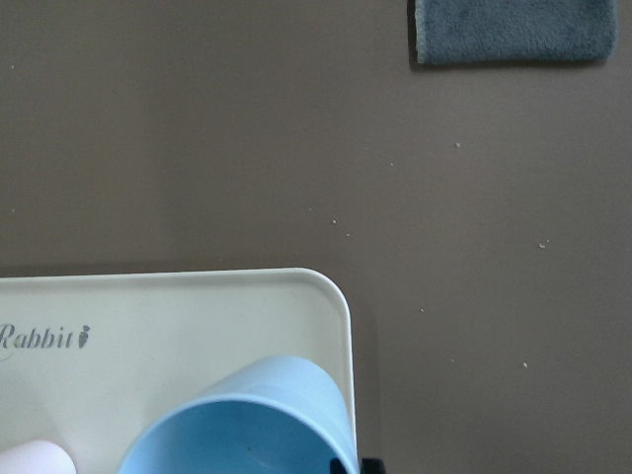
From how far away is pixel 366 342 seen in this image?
0.307 m

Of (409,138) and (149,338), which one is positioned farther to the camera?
(149,338)

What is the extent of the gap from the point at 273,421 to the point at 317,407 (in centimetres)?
2.4

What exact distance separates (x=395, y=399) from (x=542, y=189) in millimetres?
168

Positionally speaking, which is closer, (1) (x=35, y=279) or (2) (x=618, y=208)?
(2) (x=618, y=208)

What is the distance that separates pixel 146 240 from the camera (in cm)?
32.8

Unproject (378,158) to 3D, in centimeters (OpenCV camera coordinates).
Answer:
(4.1, -5.2, 30.7)

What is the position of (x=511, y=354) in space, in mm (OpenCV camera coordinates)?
(125, 77, 296)

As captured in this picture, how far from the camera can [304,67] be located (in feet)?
1.028

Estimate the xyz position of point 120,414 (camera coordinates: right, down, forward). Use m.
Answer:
(-0.141, 0.129, 0.328)

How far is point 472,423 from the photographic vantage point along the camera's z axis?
298 mm

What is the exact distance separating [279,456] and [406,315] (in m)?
0.131

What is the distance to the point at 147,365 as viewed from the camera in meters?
0.326

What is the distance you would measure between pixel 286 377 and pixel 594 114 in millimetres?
250

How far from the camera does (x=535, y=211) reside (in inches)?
11.57

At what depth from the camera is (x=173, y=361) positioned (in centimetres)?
32.3

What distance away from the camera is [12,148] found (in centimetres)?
34.2

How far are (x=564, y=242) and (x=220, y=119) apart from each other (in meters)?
0.243

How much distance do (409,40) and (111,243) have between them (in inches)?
9.92

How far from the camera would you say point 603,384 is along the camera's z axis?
0.288 meters

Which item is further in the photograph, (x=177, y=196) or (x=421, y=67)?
(x=177, y=196)
